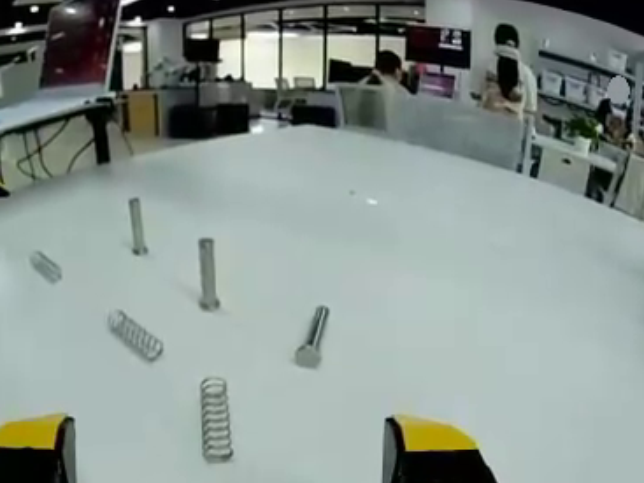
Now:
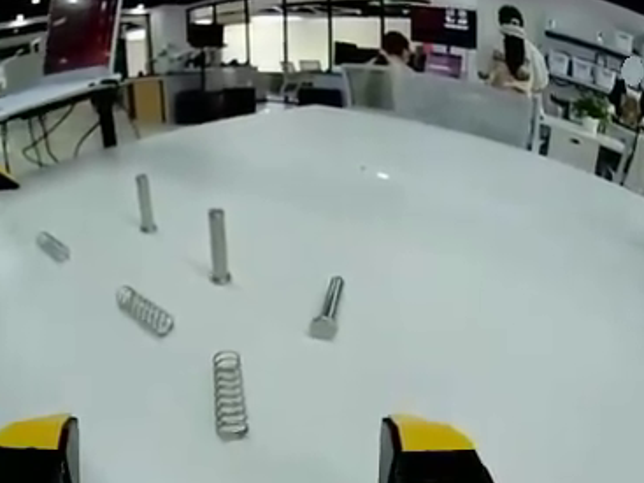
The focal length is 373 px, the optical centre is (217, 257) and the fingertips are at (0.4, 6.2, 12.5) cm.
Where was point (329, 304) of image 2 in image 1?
[314, 333]
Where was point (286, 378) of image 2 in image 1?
[272, 404]
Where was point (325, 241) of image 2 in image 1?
[314, 263]
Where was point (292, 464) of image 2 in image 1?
out of view
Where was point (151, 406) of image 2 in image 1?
[141, 429]
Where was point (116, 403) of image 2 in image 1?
[108, 423]
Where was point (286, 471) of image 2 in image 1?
out of view
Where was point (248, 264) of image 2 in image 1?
[237, 288]
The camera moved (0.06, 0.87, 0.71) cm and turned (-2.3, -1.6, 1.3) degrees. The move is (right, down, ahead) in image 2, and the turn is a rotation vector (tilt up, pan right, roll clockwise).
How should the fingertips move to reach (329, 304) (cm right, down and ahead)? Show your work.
Same point in image 1: (314, 333)
Lens distortion: too large to triangulate
Estimated depth ≈ 24.2 cm
Right of the camera ≈ 7.6 cm
Down from the camera ≈ 3.1 cm
From the fingertips = (right, down, depth) - fingertips = (7.6, 3.1, 24.2) - (0.4, 6.2, 12.5) = (7.2, -3.1, 11.7) cm
Between the fingers? no
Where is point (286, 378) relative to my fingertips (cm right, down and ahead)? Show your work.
Same point in image 1: (272, 404)
Lens distortion: small
With the camera's turn undone = (272, 404) rotated by (2.3, 1.6, -1.3) degrees = (285, 386)
Shift in y = 386 - 378 = 8 px, too small to triangulate
Estimated depth ≈ 20.0 cm
Right of the camera ≈ 3.9 cm
Down from the camera ≈ 6.8 cm
From the fingertips = (right, down, depth) - fingertips = (3.9, 6.8, 20.0) - (0.4, 6.2, 12.5) = (3.5, 0.6, 7.5) cm
Between the fingers? no
